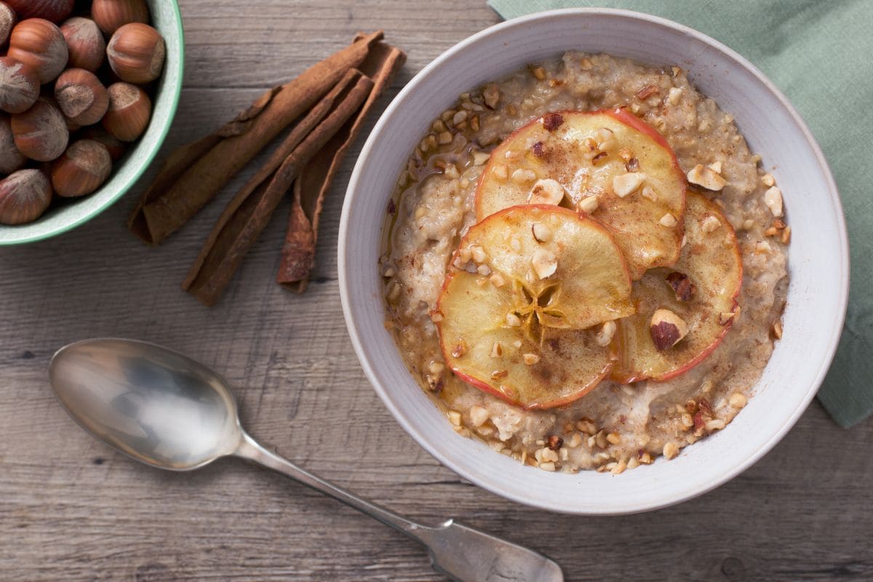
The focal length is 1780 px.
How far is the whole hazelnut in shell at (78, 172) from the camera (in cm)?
65.0
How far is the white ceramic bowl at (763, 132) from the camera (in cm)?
63.3
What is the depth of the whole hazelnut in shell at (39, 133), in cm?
64.2
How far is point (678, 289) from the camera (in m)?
0.626
